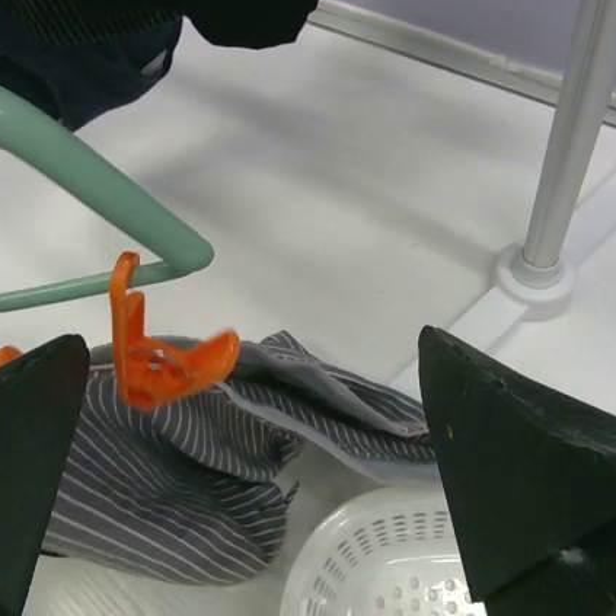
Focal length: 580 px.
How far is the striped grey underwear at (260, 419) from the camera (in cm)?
39.6
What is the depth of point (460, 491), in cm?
11.6
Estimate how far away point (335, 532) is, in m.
0.30
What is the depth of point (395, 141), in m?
0.53
